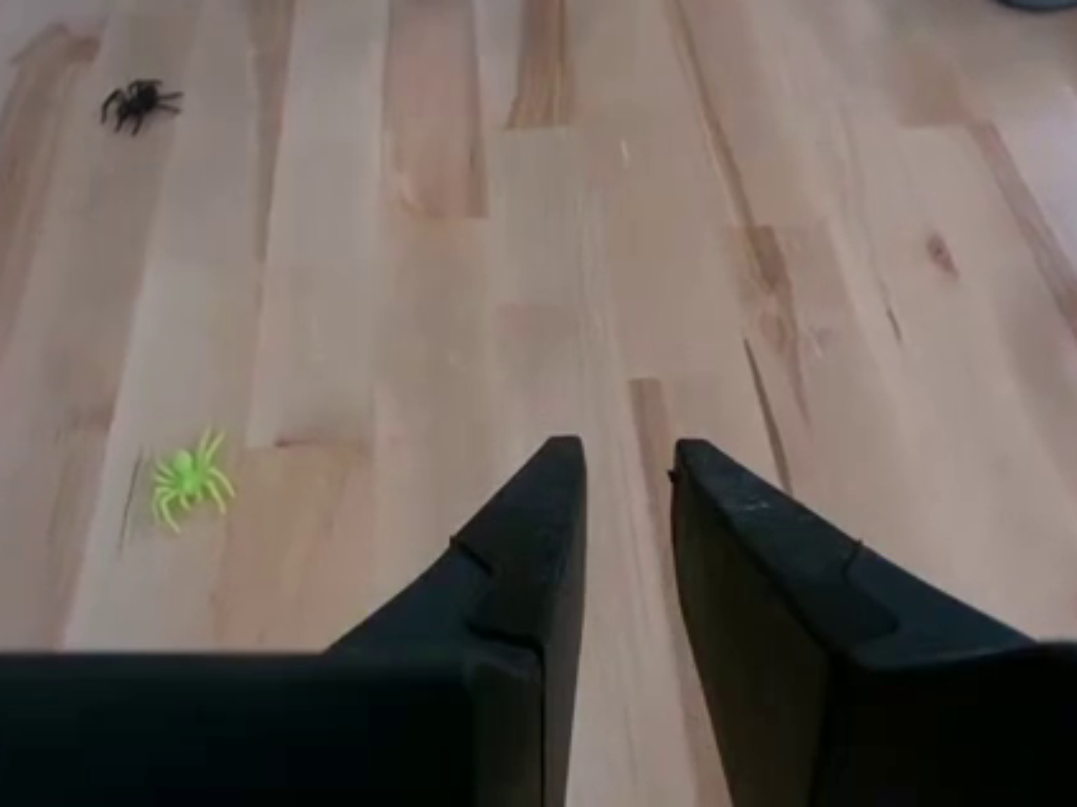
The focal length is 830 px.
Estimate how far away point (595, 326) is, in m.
0.299
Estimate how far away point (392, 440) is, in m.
0.275
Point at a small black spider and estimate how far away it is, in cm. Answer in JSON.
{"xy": [140, 100], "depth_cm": 36.4}
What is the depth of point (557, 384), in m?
0.286
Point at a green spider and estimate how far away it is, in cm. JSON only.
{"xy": [191, 480], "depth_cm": 26.7}
